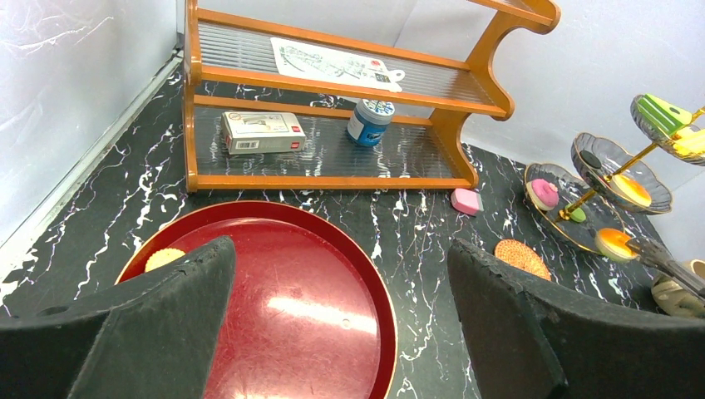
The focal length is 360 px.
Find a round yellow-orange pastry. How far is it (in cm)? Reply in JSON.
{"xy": [625, 186], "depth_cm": 59.4}
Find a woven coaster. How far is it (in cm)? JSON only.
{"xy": [512, 251], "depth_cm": 60.9}
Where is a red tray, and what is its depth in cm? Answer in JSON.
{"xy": [307, 338], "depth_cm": 39.9}
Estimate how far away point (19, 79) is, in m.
0.35
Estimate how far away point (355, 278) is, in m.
0.47
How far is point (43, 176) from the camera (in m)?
0.42
